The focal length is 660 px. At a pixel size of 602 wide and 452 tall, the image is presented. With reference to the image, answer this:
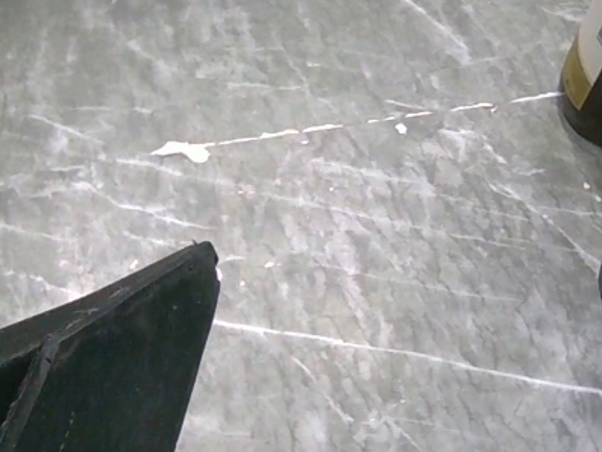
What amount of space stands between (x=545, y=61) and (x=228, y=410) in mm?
297

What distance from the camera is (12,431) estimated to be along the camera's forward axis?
89 mm

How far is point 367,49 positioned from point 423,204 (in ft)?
0.395

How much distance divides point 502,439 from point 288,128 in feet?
0.728

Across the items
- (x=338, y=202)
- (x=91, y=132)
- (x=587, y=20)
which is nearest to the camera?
(x=587, y=20)

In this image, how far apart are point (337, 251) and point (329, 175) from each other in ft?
0.162

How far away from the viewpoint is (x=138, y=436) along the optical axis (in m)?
0.121

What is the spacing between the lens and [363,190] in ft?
1.308

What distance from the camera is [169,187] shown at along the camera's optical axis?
1.347ft

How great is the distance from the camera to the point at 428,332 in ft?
1.187

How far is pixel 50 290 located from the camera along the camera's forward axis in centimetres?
39.2

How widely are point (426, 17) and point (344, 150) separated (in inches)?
4.77

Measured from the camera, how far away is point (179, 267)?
137 millimetres

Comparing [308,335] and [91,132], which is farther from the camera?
[91,132]

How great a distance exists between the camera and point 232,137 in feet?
1.379

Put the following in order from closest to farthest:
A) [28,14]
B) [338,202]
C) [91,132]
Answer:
[338,202] < [91,132] < [28,14]

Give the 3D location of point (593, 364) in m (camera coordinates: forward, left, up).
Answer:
(0.345, -0.161, -0.077)

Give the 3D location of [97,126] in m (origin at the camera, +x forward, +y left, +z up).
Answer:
(0.432, 0.122, 0.062)

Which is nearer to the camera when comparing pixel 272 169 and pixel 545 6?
pixel 272 169

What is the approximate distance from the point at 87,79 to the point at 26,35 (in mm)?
57

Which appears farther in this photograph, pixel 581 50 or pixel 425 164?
pixel 425 164

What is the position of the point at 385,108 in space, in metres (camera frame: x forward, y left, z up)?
(0.420, -0.055, 0.076)

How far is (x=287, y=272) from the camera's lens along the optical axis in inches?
15.07
